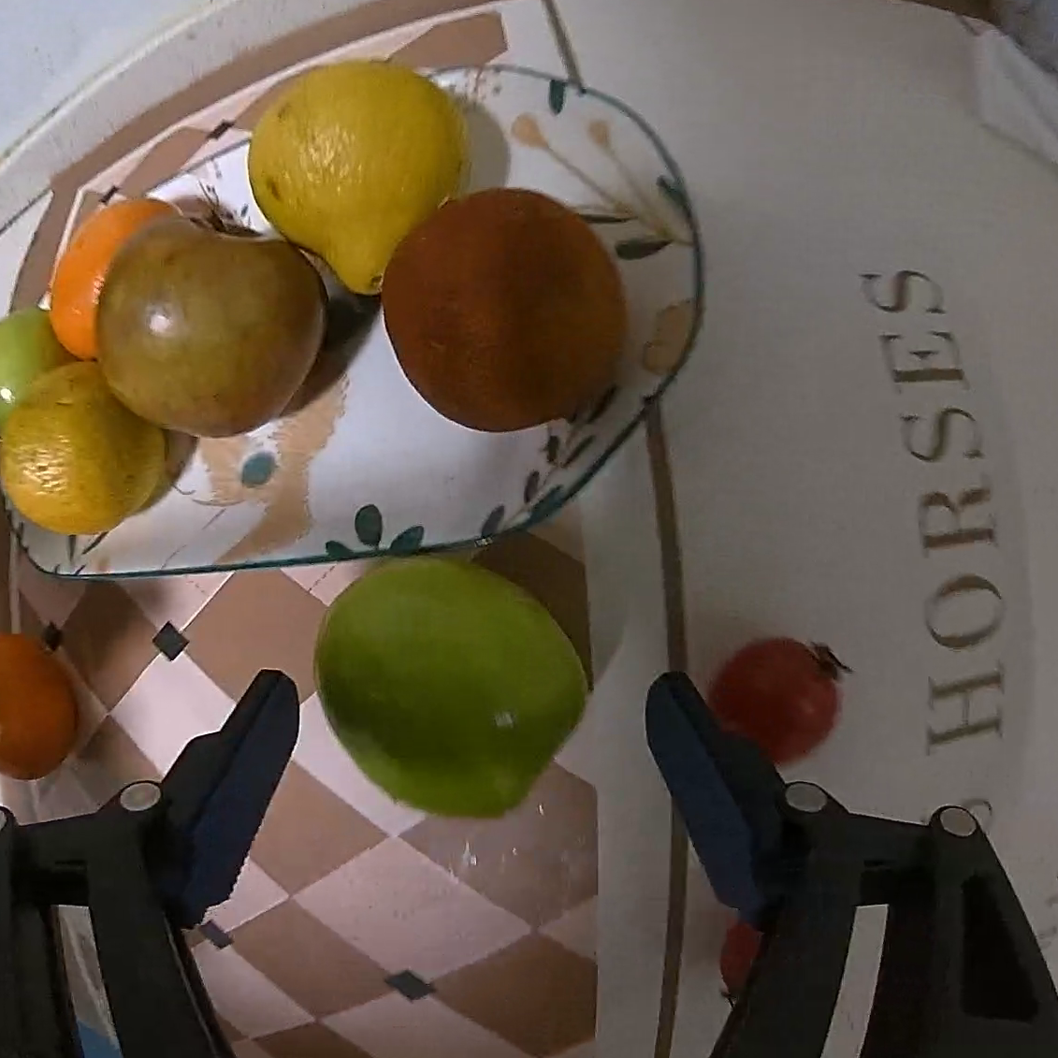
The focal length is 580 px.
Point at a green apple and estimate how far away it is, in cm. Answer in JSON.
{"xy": [452, 686], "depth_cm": 10.4}
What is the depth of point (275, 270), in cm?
12.5
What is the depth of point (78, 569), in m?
0.17
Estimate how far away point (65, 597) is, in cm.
20.6
